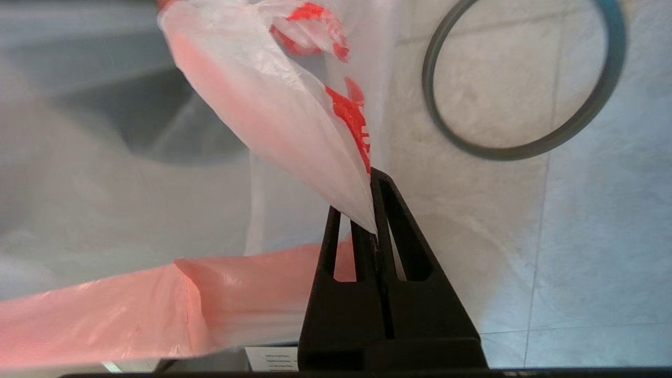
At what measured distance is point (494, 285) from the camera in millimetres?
619

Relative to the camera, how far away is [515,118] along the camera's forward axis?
1.652 feet

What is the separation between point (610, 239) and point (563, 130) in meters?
0.218

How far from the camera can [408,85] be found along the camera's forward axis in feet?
1.592

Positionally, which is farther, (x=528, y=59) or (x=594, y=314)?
(x=594, y=314)

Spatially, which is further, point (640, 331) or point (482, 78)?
point (640, 331)

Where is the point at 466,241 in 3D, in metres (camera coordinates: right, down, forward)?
(0.228, 0.091, 0.592)

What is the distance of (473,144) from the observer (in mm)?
524

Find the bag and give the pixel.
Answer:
[273,116]

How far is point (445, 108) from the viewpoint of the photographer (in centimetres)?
49.9

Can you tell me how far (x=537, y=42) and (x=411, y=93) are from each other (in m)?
0.175

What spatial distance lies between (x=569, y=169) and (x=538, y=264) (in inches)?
7.04

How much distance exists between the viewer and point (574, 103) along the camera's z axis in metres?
0.488

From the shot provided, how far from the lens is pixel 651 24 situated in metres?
0.438

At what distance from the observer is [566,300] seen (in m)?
0.617

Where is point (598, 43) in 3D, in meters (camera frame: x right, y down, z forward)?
(0.349, -0.195, 0.446)

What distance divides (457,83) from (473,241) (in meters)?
0.275
